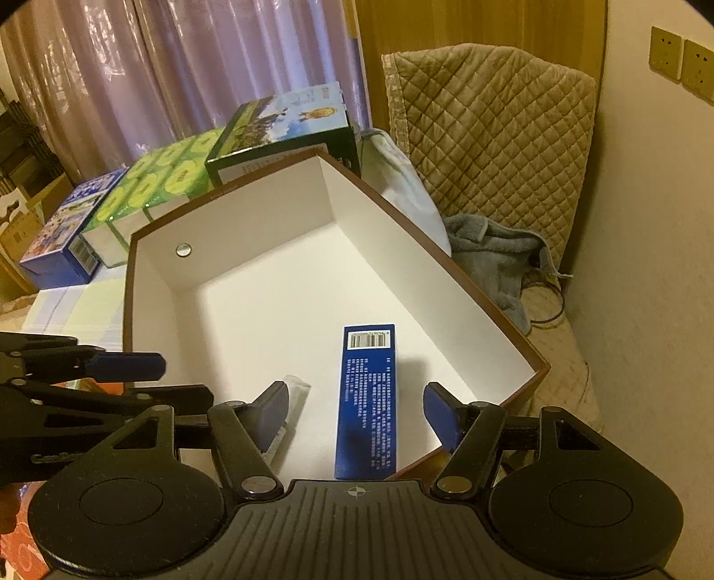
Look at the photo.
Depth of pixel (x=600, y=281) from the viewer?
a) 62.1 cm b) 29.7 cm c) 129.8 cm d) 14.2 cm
a) 62.1 cm

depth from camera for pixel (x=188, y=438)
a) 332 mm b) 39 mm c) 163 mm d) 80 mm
d) 80 mm

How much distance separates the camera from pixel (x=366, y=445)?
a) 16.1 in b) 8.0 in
b) 8.0 in

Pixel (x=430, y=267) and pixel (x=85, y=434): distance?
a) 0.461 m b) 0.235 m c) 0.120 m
b) 0.235 m

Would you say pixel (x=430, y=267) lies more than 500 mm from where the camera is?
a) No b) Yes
a) No

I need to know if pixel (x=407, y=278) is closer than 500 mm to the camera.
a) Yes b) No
a) Yes

